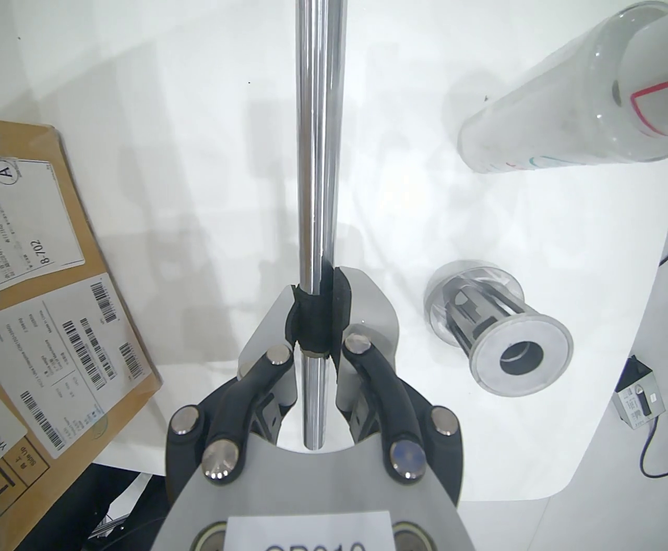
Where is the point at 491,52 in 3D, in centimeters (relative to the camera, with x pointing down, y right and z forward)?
(-11.7, 8.9, 12.3)

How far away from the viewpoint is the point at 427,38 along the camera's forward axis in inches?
4.96

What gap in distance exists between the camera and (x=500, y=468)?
21.6 cm

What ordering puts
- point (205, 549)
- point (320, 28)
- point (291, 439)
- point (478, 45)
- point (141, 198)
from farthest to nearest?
1. point (291, 439)
2. point (141, 198)
3. point (478, 45)
4. point (320, 28)
5. point (205, 549)

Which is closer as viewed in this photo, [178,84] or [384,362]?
[384,362]

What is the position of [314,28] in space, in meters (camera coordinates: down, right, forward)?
(-0.072, -0.003, 0.071)

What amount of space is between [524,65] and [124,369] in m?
0.339

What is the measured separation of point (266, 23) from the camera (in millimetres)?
134

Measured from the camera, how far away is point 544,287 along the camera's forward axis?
160 millimetres

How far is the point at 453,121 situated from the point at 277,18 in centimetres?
11.4

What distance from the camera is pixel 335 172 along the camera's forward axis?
95 millimetres

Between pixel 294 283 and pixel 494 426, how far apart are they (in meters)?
0.203

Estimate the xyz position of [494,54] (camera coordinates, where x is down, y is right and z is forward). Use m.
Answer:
(-0.116, 0.091, 0.124)

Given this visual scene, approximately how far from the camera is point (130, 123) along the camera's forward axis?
0.164 meters

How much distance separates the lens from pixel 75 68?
0.512ft

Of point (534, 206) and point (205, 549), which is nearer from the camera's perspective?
point (205, 549)

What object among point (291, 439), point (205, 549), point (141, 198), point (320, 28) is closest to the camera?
point (205, 549)

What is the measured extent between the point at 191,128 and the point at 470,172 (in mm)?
177

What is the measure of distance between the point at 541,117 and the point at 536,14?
104 mm

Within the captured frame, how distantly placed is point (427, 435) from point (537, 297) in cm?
15.4

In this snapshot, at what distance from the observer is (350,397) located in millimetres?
85

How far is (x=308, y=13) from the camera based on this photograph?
0.230 feet

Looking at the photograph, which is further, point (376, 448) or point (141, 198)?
point (141, 198)
